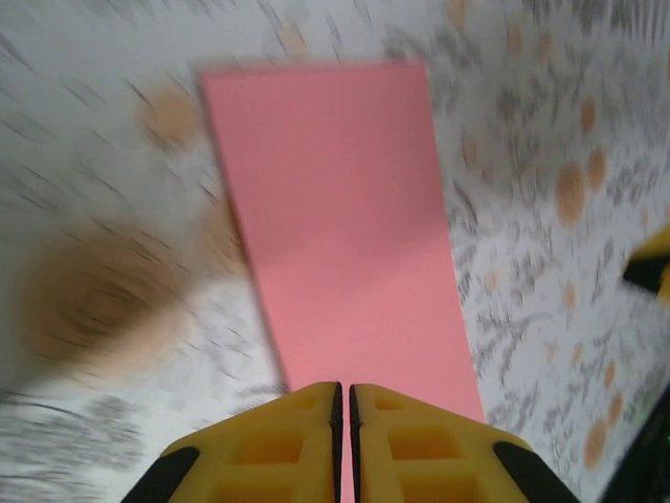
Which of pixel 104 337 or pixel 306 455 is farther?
pixel 104 337

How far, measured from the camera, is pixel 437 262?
0.19 meters

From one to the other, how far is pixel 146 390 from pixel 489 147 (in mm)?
181

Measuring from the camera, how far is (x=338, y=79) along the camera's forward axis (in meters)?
0.15

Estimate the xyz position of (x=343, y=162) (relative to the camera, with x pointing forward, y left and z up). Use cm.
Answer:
(15.0, -0.2, 3.3)

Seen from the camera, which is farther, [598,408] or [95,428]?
[598,408]

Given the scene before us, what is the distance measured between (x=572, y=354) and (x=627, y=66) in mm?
212

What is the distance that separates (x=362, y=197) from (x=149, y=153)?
0.08 metres

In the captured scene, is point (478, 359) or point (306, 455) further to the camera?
point (478, 359)

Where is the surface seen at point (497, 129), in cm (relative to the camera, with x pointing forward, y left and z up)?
(20.5, -8.1, 6.2)

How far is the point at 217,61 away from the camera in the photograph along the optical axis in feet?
0.39

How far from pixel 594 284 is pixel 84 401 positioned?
12.25 inches

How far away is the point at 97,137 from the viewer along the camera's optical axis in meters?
0.10

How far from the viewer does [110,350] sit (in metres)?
0.11

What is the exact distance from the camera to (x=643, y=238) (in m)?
0.34

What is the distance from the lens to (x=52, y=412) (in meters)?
0.10

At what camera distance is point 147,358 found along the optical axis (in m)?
0.12
